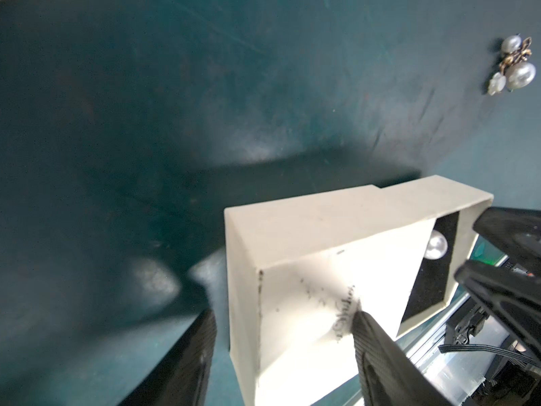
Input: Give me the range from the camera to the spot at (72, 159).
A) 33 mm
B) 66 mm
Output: B
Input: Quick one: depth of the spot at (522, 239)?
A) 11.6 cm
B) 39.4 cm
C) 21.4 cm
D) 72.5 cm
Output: A
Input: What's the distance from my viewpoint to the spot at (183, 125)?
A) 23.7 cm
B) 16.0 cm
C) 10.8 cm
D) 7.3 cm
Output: D
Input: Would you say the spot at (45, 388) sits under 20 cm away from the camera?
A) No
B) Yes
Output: B
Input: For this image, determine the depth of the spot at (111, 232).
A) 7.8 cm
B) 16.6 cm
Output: A
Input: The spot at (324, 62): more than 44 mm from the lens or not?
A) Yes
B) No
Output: A
